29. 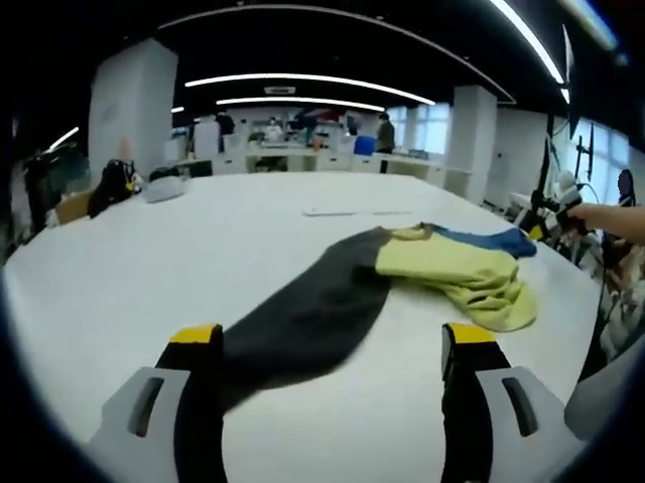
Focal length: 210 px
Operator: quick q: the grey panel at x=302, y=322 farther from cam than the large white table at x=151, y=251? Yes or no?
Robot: no
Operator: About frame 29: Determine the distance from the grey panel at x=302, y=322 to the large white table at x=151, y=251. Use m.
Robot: about 0.34 m
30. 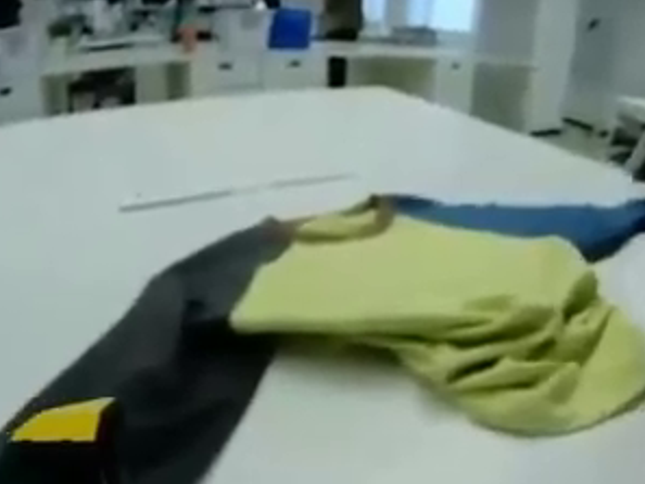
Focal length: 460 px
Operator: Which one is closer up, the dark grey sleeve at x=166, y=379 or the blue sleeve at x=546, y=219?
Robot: the dark grey sleeve
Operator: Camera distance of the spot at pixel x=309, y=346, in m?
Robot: about 0.29 m
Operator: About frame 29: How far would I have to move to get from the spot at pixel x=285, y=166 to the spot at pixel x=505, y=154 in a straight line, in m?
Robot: about 4.87 m
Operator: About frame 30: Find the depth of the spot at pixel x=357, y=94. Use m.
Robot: about 1.17 m
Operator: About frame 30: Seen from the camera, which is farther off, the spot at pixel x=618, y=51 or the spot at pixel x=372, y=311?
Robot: the spot at pixel x=618, y=51
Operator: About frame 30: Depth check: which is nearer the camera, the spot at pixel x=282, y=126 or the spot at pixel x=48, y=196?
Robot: the spot at pixel x=48, y=196
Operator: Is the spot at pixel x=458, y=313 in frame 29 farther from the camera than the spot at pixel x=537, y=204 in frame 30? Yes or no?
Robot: no
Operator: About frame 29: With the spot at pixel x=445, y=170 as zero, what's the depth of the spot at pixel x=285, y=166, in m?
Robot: about 1.41 m
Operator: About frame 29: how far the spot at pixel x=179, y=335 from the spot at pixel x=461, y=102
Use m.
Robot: about 5.06 m
